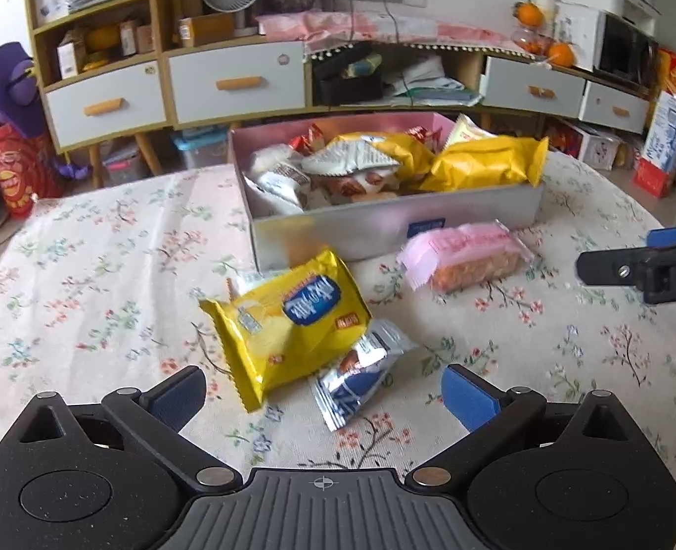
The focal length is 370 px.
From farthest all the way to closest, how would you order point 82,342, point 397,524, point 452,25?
1. point 452,25
2. point 82,342
3. point 397,524

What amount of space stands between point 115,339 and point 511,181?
31.5 cm

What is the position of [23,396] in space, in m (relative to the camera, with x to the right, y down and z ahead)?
(-0.204, 0.079, 0.166)

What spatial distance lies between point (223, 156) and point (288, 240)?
0.928 metres

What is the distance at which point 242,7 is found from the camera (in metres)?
0.814

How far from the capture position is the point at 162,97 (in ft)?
2.729

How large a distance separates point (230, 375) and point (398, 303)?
11.3cm

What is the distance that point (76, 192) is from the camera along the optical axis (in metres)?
0.992

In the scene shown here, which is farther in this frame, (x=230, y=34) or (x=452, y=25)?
(x=452, y=25)

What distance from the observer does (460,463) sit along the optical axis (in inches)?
2.52

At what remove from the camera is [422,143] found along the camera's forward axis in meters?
0.365

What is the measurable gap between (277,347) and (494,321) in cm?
13.7

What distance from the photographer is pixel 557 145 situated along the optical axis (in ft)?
4.396

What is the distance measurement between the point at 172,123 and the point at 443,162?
2.841ft

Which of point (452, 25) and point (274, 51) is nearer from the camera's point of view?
point (274, 51)

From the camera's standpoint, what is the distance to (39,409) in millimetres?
68

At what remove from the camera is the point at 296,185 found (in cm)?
25.2

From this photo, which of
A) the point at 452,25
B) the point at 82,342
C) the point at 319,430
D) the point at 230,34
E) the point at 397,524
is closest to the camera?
the point at 397,524

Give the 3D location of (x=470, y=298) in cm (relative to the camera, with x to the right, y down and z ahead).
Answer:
(8.8, 1.6, 23.5)

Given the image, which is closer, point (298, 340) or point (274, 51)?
point (298, 340)

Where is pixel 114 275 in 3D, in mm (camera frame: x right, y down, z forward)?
(-177, -1, 255)

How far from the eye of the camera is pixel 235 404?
0.180 meters

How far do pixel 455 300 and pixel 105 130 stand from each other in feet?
3.419
